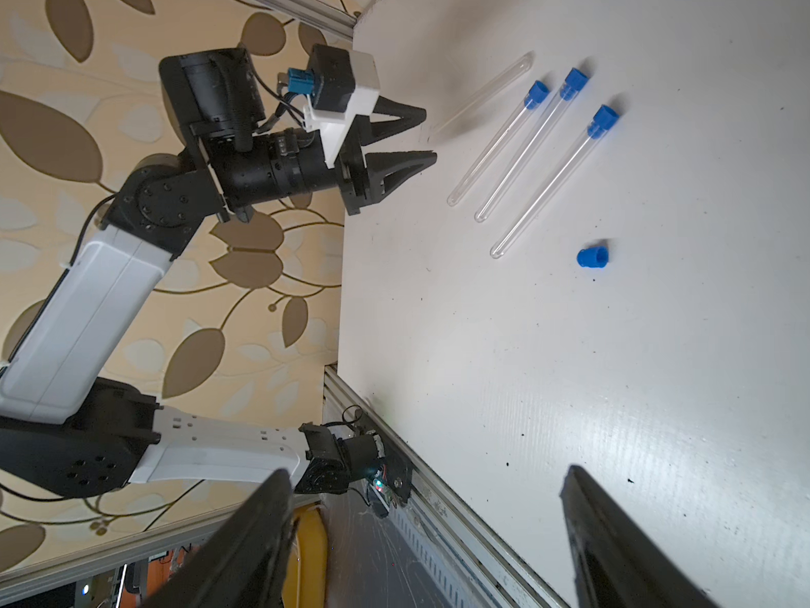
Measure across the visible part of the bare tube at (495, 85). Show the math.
True size ≈ 15.7 cm
Endpoints: (429, 136), (533, 57)
Apparent size = √((533 − 429)² + (136 − 57)²) = 131 px
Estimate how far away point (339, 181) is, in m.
0.36
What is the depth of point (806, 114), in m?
0.19
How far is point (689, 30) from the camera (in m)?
0.23
